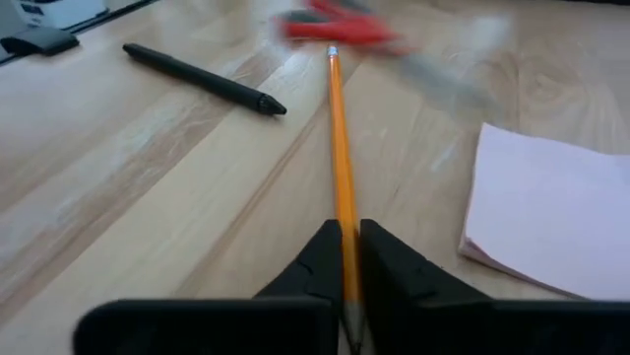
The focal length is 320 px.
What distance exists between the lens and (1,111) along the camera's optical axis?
0.121 meters

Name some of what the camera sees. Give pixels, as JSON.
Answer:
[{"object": "pencil", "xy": [340, 148]}, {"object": "pen", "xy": [202, 79]}, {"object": "scissors", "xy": [340, 25]}]

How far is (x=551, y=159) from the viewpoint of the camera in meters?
0.094

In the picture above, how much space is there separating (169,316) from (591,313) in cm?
4.6

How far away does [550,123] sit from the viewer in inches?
4.11

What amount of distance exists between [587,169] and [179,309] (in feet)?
0.363

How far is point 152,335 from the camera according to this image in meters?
0.036

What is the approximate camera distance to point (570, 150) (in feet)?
0.315

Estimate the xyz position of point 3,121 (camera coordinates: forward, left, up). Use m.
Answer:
(0.117, 0.116, 0.021)

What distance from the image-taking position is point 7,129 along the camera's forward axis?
0.114 metres

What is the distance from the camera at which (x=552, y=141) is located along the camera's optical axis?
0.324ft

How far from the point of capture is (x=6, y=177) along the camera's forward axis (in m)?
0.099

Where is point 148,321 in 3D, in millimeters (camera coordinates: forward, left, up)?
(35, 19, -16)

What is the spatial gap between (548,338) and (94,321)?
50 mm
